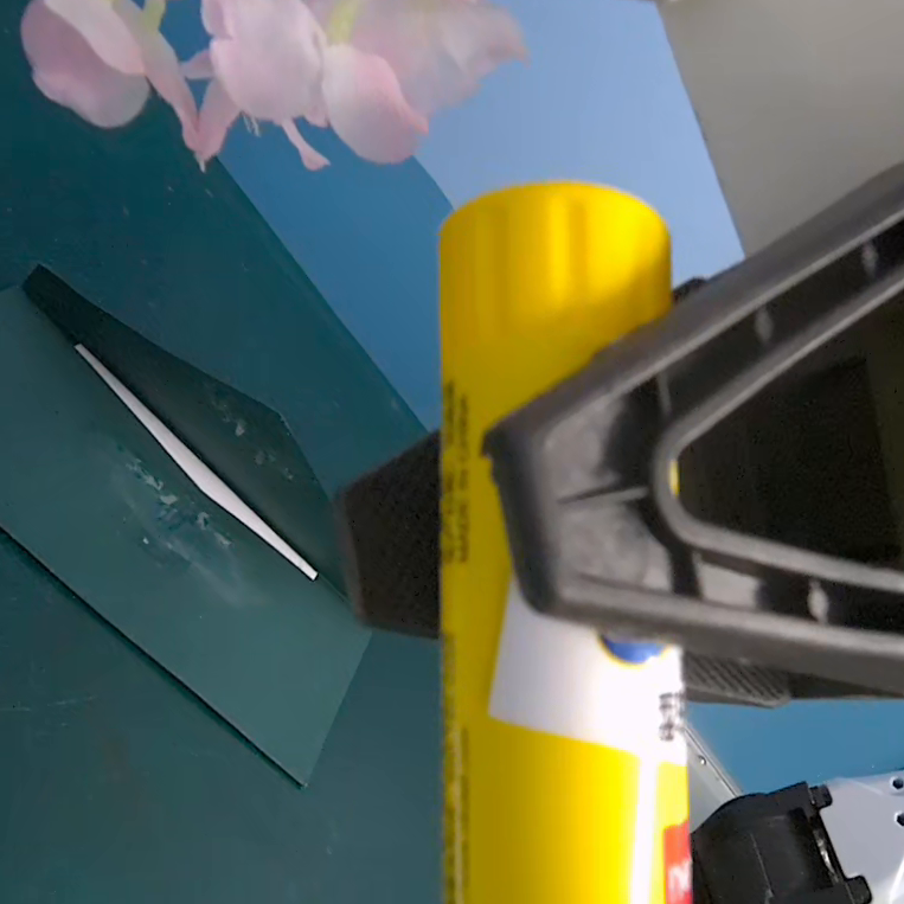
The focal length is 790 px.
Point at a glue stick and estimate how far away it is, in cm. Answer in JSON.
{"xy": [556, 890], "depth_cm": 7.4}
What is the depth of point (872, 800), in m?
0.426
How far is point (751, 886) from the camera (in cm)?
42.1
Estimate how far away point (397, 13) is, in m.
0.142
